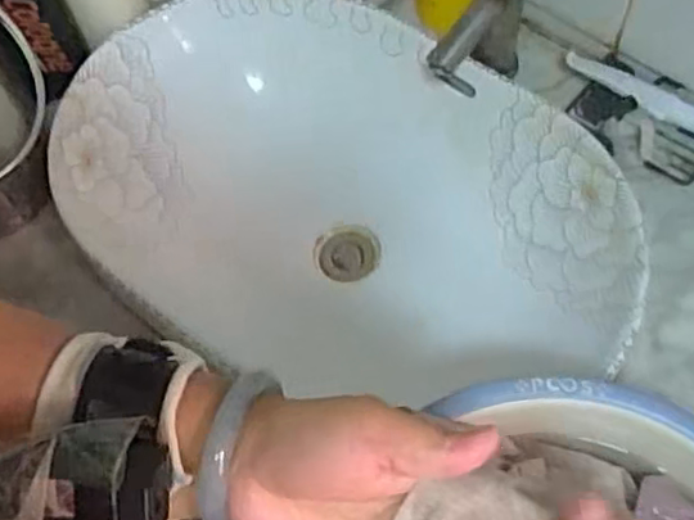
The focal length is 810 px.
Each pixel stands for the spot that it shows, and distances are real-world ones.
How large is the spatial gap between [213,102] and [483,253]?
1.059 feet

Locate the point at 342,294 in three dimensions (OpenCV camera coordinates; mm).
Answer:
(-4, 37, 856)

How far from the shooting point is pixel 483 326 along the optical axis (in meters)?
0.79

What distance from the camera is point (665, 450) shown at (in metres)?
0.55

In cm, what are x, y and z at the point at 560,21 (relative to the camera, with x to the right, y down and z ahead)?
(22.1, -24.6, 84.4)

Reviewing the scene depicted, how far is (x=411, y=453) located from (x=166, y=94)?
627mm

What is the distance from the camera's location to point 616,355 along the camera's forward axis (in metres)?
0.65

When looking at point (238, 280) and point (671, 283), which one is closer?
point (671, 283)

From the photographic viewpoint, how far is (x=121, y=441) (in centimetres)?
32.1

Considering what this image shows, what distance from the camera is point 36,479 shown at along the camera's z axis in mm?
311

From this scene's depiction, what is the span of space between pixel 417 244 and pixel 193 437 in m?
0.53

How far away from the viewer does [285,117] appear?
2.862 feet

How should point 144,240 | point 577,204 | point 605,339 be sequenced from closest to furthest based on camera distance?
point 605,339, point 577,204, point 144,240

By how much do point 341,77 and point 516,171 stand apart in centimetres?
20.9

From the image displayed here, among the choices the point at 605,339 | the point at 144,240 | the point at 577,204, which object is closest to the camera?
the point at 605,339

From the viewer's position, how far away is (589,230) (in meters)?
0.75

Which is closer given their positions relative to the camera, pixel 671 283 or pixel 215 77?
pixel 671 283

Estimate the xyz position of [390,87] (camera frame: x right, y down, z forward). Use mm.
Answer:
(45, -178, 852)

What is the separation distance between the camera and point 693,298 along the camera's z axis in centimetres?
72.6

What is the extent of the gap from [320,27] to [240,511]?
0.63 m

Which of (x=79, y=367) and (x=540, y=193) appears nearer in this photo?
(x=79, y=367)

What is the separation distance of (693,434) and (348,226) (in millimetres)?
435

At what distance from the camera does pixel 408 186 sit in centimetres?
85.6
